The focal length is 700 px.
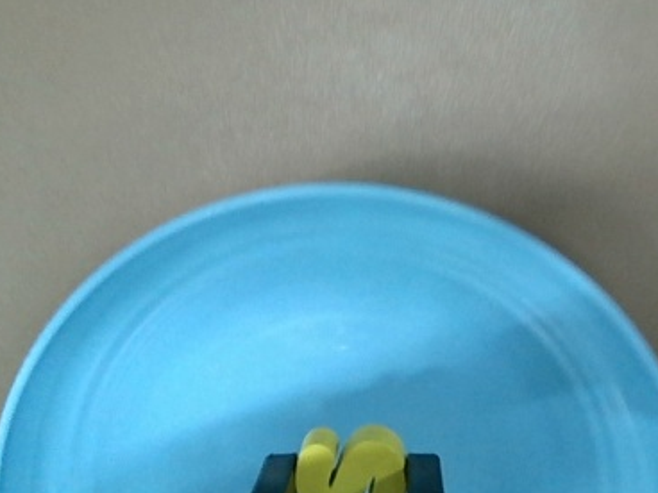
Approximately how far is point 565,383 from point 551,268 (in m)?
0.039

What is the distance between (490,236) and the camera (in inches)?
7.00

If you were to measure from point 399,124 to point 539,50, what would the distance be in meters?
0.045

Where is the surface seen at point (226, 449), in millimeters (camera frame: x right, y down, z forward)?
(-30, 60, 211)

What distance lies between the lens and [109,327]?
0.661 ft

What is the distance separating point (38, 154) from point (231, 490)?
0.115 m

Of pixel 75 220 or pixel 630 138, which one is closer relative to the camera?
pixel 630 138

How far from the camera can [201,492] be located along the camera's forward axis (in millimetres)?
213

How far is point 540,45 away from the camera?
191 millimetres

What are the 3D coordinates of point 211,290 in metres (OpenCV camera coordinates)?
(-0.033, 0.012, 0.200)

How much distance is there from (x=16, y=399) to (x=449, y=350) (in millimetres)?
120

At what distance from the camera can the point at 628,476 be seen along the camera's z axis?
0.190m

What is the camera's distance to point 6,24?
0.209 m

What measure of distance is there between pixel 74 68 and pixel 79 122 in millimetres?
16

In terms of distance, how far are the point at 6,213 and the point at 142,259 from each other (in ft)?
0.177

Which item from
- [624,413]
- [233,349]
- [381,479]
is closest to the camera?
[381,479]

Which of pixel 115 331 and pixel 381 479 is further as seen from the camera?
pixel 115 331

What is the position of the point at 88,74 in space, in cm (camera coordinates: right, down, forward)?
(-7.0, -5.0, 20.8)

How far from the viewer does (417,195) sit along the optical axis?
177 millimetres

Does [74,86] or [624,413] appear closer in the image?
[624,413]

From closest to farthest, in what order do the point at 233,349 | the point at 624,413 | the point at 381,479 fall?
the point at 381,479
the point at 624,413
the point at 233,349

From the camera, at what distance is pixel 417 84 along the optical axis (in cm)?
19.7

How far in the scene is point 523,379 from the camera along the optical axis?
0.197 meters
